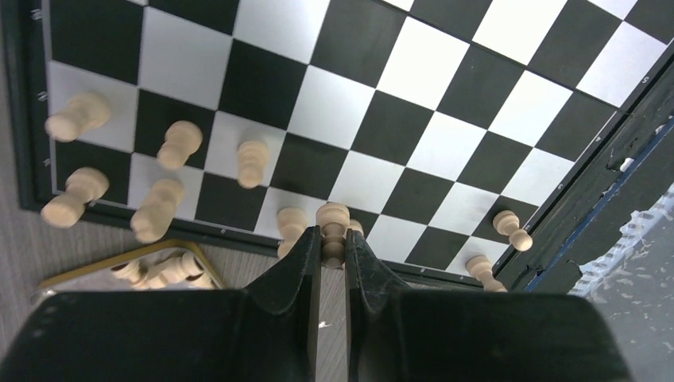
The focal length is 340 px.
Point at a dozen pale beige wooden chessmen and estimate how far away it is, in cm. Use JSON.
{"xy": [87, 183], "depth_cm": 17.1}
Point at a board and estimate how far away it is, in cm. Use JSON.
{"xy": [431, 109], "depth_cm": 18.3}
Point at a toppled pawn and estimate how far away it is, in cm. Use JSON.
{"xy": [333, 222], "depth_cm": 14.9}
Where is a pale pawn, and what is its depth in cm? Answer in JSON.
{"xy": [183, 135], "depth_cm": 16.3}
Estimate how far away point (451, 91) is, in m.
0.179
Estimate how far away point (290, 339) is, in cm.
5.1
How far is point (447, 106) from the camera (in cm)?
18.3
